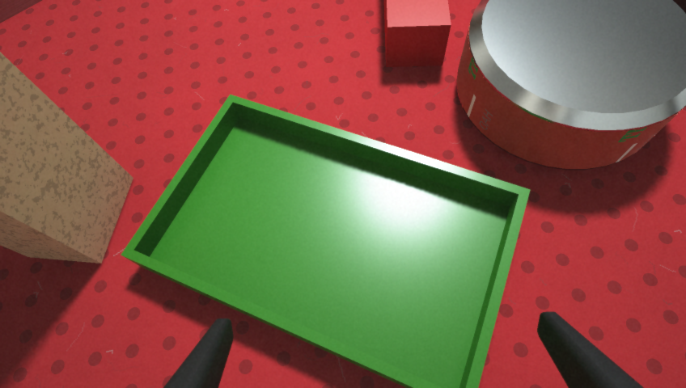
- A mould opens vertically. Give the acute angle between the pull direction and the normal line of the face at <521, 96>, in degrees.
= 45
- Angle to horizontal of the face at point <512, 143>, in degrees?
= 90
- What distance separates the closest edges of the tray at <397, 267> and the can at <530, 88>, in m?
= 0.02
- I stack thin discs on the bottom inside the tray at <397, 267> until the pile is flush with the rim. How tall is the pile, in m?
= 0.01
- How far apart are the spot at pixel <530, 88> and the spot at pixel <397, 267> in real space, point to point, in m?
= 0.08
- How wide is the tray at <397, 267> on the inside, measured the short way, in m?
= 0.07
